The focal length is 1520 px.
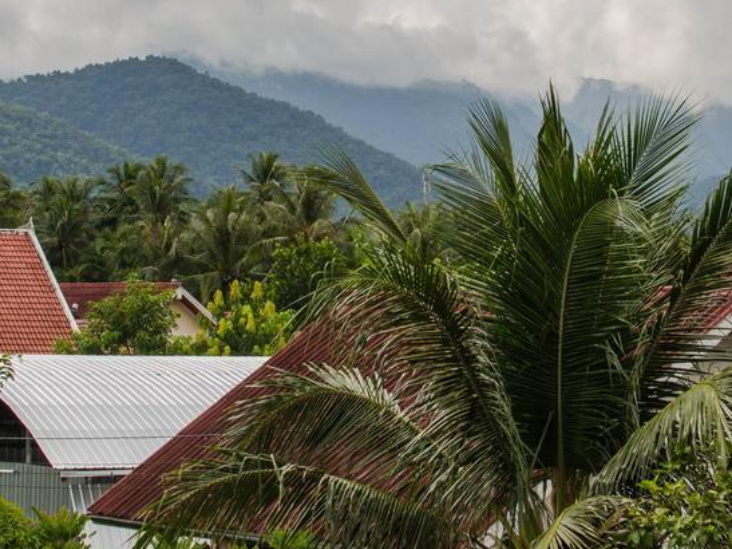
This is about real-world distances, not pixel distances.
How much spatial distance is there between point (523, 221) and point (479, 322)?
2.71ft

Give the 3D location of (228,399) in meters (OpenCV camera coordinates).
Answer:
(-1.65, 1.50, 18.35)

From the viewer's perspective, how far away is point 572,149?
9.69 m

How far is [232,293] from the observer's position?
43.9 meters

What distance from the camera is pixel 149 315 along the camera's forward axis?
39.5m

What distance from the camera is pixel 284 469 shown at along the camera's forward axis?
10.0 metres

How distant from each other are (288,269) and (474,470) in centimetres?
3324

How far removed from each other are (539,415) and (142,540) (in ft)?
9.44

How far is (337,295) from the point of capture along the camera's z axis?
34.1 feet

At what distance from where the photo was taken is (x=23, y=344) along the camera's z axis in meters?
36.4

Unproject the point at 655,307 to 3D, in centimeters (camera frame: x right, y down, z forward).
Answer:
(189, 21, 989)

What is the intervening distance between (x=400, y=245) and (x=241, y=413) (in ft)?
5.23

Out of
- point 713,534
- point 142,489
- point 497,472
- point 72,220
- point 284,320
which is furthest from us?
point 72,220

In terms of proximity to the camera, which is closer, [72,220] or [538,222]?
[538,222]

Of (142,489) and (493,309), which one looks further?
(142,489)

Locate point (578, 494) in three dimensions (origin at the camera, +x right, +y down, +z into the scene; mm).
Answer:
(1375, 1420, 9826)

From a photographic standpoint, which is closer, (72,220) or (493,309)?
(493,309)

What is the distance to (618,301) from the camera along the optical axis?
966cm

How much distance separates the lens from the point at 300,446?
10220 millimetres

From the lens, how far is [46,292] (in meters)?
38.5

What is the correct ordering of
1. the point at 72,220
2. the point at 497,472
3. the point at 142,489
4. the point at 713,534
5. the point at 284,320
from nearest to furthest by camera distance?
1. the point at 713,534
2. the point at 497,472
3. the point at 142,489
4. the point at 284,320
5. the point at 72,220

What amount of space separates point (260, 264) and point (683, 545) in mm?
51258

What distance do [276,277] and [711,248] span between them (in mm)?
34056
